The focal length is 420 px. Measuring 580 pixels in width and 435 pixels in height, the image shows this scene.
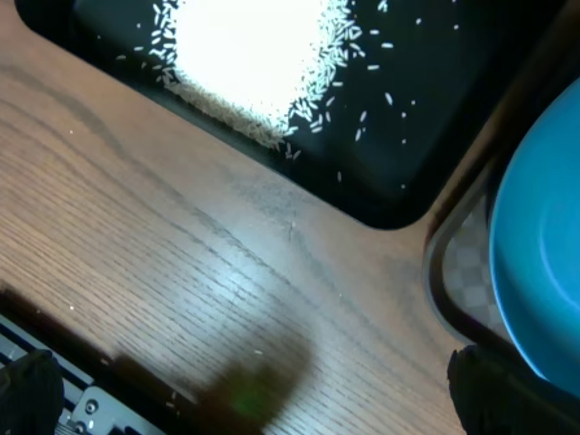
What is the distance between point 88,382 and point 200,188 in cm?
15.5

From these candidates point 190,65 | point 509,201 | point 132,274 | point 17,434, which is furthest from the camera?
point 132,274

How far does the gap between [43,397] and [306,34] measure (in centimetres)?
23.5

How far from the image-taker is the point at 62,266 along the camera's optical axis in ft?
0.97

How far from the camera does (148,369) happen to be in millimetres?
296

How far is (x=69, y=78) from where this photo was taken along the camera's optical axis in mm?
279

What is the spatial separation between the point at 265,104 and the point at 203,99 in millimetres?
41

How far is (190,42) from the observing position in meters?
0.26

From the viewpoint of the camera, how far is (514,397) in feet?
0.24

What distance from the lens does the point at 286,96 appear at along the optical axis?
262mm

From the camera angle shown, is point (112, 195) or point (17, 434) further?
point (112, 195)

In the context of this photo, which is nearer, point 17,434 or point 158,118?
point 17,434

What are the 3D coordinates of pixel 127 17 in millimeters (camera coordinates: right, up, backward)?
(-106, 130, -266)

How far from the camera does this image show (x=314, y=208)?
27.2 cm

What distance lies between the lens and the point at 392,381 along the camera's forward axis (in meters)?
0.28

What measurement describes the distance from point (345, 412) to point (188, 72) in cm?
24.6

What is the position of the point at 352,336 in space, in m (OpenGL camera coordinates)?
(0.040, -0.078, -0.278)

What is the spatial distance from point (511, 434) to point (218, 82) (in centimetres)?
24.2

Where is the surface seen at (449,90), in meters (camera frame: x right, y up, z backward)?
(0.092, 0.074, -0.254)

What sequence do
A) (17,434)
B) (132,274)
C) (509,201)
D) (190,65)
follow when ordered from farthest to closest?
(132,274) > (190,65) > (509,201) > (17,434)

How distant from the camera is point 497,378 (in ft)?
0.26

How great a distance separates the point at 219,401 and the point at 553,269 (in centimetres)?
22.8

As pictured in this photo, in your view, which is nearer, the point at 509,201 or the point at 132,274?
the point at 509,201
